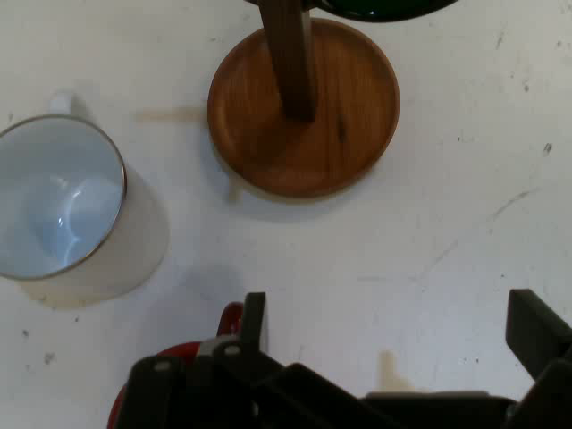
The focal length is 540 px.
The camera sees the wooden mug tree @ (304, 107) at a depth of 16.1 in.
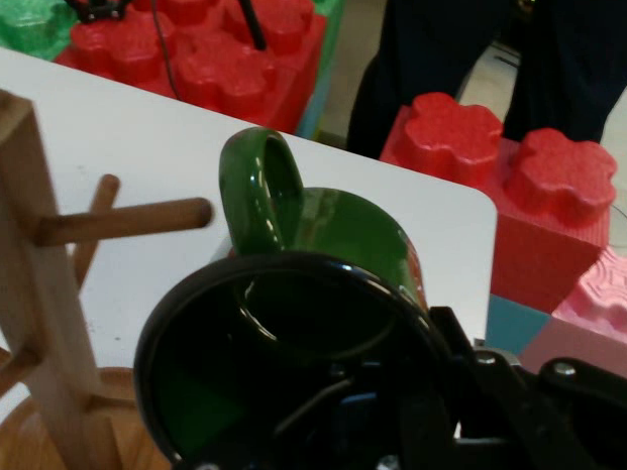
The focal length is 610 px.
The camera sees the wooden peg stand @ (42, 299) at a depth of 9.0 in.
